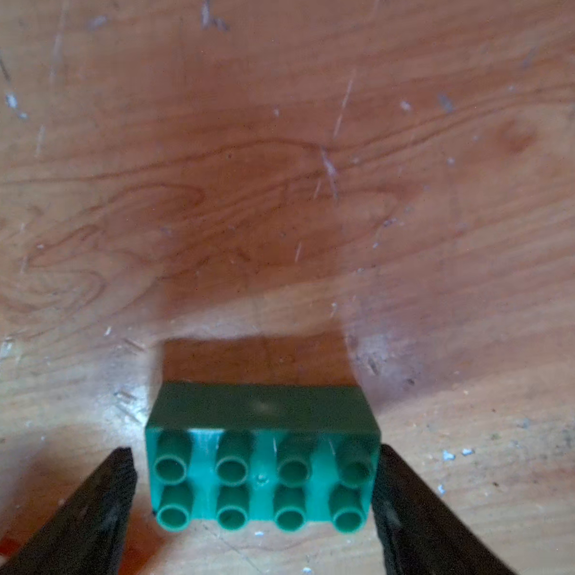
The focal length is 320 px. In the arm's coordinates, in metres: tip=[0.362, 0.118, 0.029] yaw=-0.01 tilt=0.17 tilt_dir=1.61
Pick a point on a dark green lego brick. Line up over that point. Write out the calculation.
Dark green lego brick: pixel (264, 478)
Spot straight below the gripper: (256, 465)
Error right in the image ≈ 0.002 m
Error up in the image ≈ 0.000 m
Image right, in the arm's axes = (cos(yaw), sin(yaw)) = (cos(-0.01), sin(-0.01)) = (1.000, -0.010)
Image up, in the arm's axes = (-sin(yaw), cos(yaw)) = (0.010, 1.000)
Move = error right × image right + error up × image up = 0.002 × (1.000, -0.010) + 0.000 × (0.010, 1.000) = (0.002, 0.000) m
Goal = tip + move = (0.362, 0.118) + (0.002, 0.000) = (0.364, 0.118) m
Length of the move = √(0.002² + 0.000²) = 0.002 m
Lined up before the move (within 0.02 m)? 0.002 < 0.02, so yes
